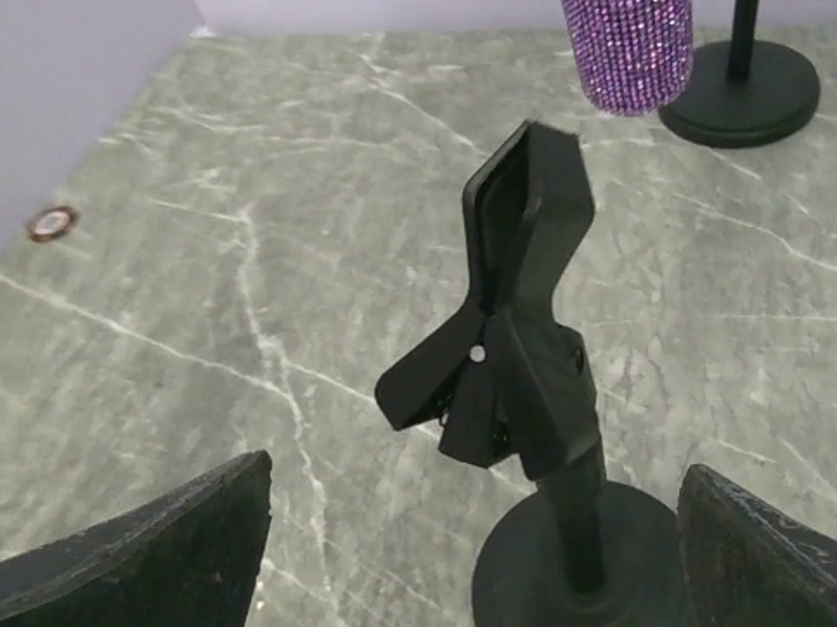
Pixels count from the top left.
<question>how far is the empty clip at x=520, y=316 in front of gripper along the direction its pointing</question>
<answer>38 millimetres</answer>
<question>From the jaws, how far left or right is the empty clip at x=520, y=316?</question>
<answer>right: 9 millimetres</answer>
